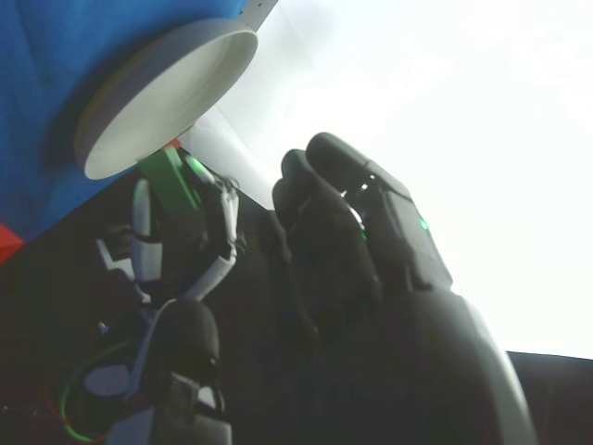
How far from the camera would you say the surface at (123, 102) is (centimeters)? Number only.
19.1
